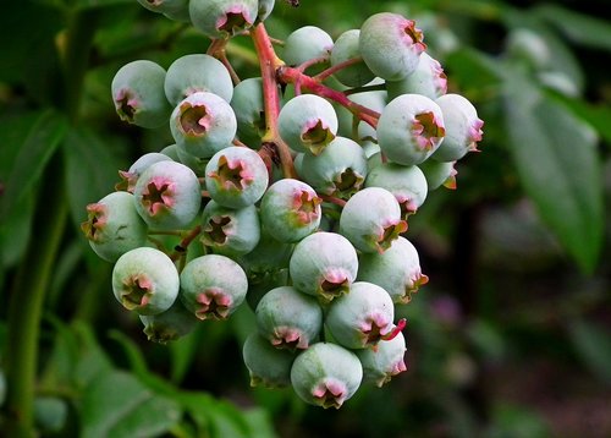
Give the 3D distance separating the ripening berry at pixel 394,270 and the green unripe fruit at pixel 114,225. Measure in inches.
1.8 in
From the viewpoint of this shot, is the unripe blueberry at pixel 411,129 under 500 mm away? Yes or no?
Yes
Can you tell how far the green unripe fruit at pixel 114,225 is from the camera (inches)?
9.2 in
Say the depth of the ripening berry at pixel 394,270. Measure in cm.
23.8 cm
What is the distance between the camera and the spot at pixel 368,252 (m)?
0.238 m
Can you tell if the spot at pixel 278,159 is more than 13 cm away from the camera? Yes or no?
Yes
